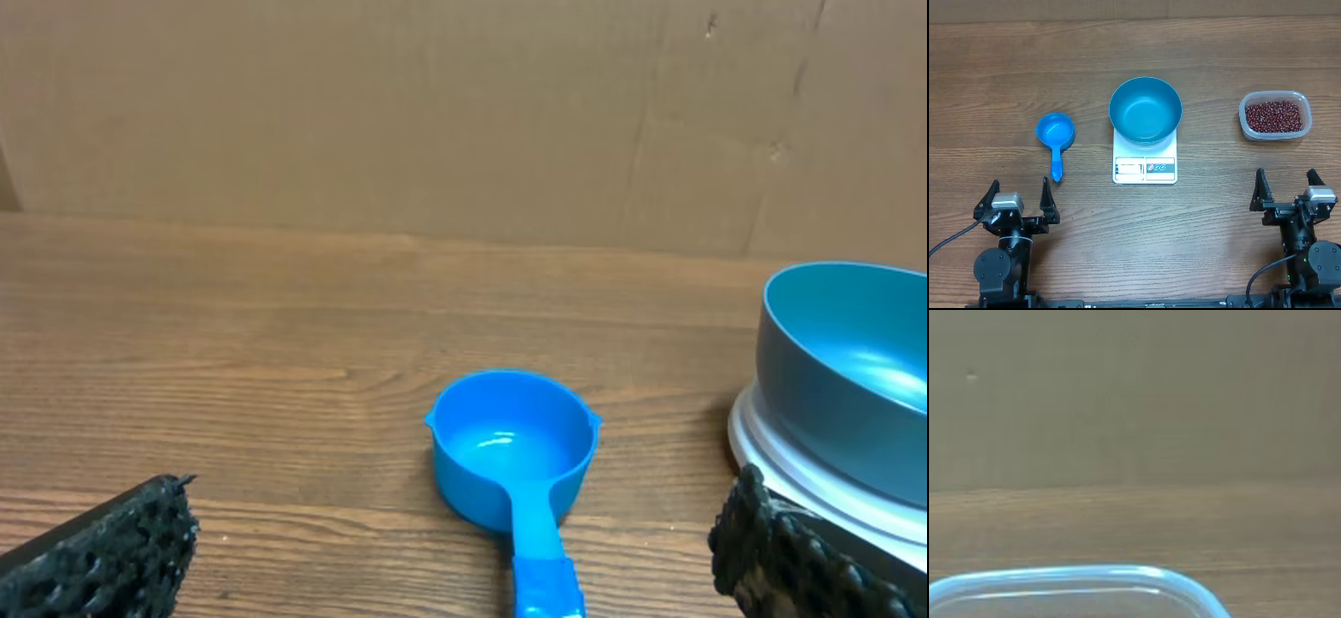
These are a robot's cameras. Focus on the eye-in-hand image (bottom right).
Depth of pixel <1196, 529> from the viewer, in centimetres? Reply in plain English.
The depth of pixel <1196, 529> is 56.8cm.
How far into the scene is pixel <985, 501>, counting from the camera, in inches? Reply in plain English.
In this image, the depth of pixel <985, 501> is roughly 23.3in.
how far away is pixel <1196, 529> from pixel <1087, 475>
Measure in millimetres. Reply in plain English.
A string stretched from pixel <1087, 475> to pixel <1196, 529> would measure 129mm.
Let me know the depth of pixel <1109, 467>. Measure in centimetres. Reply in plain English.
Along the camera's viewing axis, pixel <1109, 467> is 64.5cm out.
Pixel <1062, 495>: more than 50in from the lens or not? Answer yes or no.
no
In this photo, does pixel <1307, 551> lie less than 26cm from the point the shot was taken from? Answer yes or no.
no
